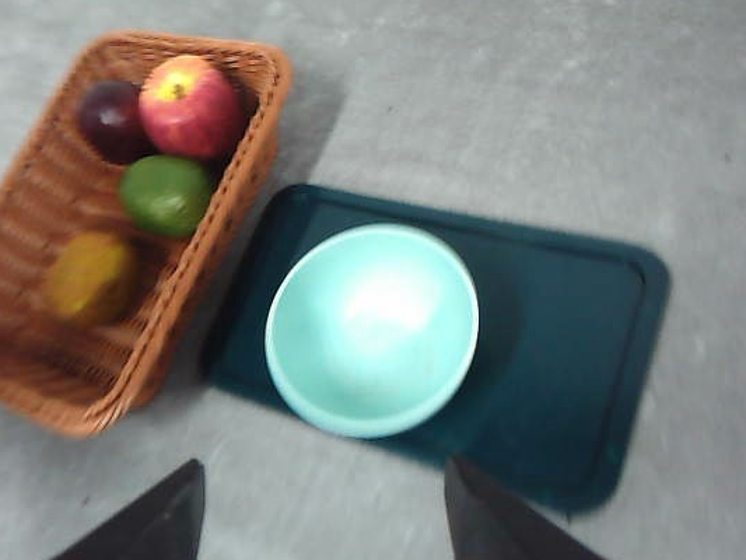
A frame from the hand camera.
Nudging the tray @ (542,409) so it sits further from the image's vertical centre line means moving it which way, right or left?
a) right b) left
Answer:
a) right
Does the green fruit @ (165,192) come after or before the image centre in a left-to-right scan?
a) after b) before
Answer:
b) before
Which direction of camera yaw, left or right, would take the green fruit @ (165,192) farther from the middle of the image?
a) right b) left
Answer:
a) right
